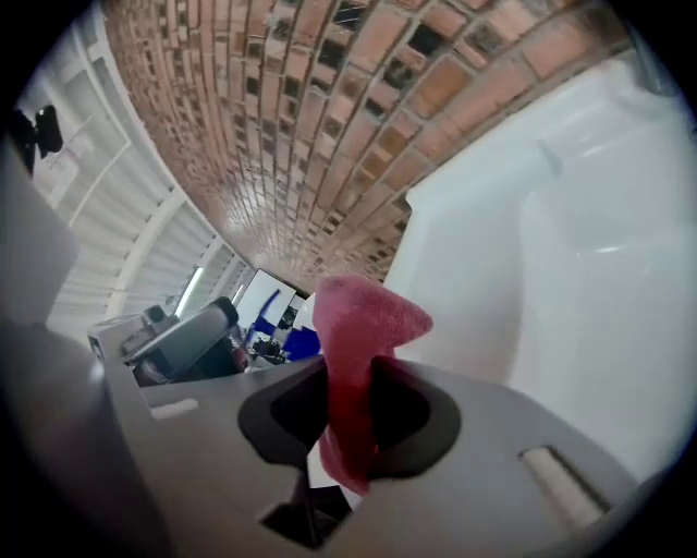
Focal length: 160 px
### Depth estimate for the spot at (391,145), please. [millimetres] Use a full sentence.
Judging by eye, the spot at (391,145) is 283 mm from the camera.

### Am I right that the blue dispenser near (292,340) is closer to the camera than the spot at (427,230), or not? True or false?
True.

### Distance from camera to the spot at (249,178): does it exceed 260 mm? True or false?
True.

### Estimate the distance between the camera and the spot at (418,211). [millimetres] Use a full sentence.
The camera is separated from the spot at (418,211) by 334 mm.

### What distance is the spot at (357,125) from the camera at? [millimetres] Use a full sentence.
Relative to the camera, the spot at (357,125) sits at a depth of 271 mm.

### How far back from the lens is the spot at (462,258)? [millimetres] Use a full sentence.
In this image, the depth of the spot at (462,258) is roughly 201 mm.

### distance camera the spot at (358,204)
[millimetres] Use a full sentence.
The estimated depth of the spot at (358,204) from the camera is 486 mm.

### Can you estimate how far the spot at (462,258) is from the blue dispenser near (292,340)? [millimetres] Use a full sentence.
The 3D distance between the blue dispenser near (292,340) and the spot at (462,258) comes to 225 mm.

